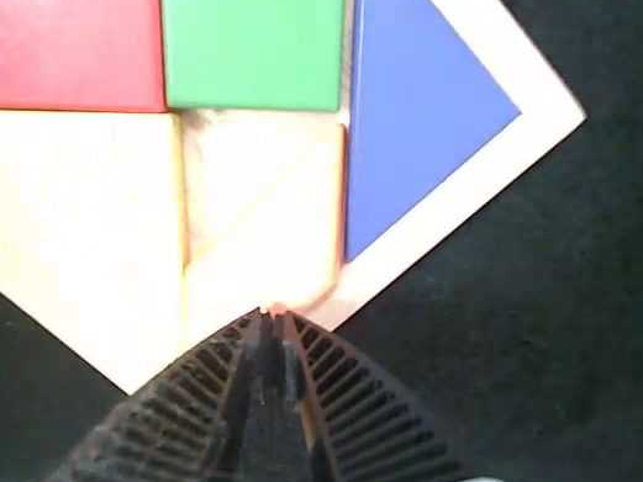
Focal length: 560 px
- estimated depth of the blue triangle at 415,112: 4.8 in
- estimated depth of point 9,233: 5.1 in
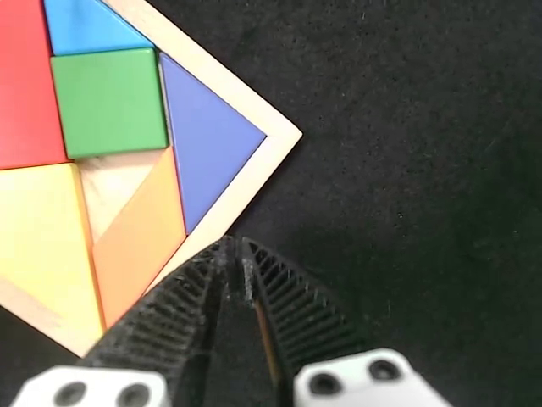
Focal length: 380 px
- estimated depth of the orange parallelogram at 140,242: 5.9 in
- estimated depth of the dark blue triangle at 204,143: 5.8 in
